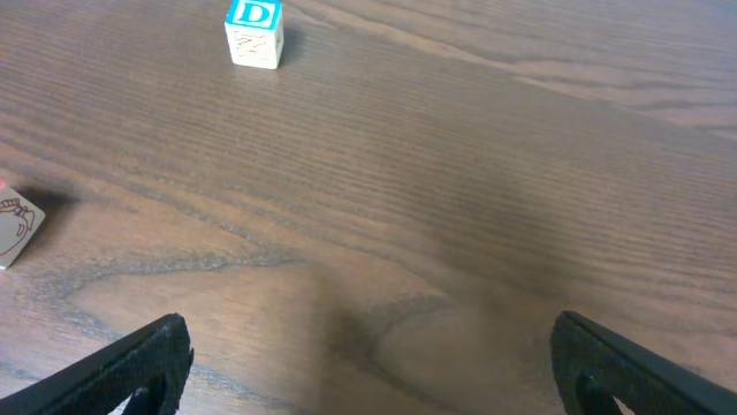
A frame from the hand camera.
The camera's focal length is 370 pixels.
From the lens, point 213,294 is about 0.177 m away.
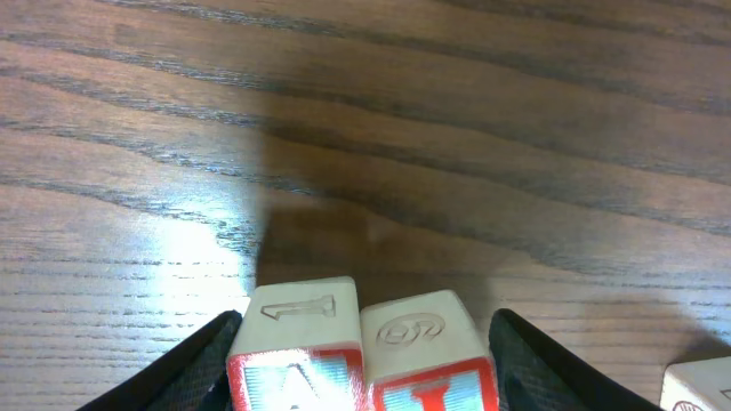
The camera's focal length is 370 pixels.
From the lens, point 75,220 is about 0.098 m away.
